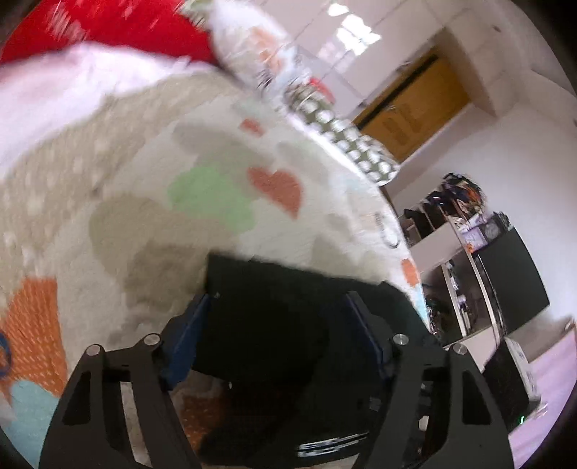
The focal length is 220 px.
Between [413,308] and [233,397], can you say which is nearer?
[233,397]

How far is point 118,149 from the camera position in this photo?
6.57 inches

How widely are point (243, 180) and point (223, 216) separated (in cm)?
6.9

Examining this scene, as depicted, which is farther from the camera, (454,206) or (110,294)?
(454,206)

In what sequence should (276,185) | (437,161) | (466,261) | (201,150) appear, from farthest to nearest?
1. (437,161)
2. (466,261)
3. (276,185)
4. (201,150)

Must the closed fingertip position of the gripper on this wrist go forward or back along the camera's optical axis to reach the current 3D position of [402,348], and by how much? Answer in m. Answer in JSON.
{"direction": "back", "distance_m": 0.066}

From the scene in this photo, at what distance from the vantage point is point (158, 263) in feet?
0.48

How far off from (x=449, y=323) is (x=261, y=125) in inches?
70.07

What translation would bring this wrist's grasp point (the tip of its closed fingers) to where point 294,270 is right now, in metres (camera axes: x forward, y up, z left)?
(0.081, 0.002, -0.016)

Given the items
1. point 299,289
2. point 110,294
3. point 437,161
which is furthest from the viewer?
point 437,161

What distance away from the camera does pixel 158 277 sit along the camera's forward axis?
140 mm

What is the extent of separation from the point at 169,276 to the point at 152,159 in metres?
0.12

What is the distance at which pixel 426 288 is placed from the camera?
1437mm

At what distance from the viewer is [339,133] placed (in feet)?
1.90

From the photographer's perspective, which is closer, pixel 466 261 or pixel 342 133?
pixel 342 133

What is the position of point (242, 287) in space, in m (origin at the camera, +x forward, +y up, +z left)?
(0.164, -0.039, 0.026)

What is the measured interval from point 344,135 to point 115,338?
671 millimetres

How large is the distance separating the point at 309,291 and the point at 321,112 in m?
0.52

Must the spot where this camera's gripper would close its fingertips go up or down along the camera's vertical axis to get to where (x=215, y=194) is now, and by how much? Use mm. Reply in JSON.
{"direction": "up", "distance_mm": 76}

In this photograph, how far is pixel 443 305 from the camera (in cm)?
131.0

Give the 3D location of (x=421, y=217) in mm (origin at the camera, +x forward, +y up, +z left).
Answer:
(1923, 192, -1465)

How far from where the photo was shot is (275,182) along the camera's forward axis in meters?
0.30

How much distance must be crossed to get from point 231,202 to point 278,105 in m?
0.44

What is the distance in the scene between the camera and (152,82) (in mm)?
251

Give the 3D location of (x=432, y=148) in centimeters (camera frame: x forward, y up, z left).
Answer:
(236.3, 120.9, -215.1)

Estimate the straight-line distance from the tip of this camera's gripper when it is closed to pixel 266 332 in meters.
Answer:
0.04

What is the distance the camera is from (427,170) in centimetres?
233.2
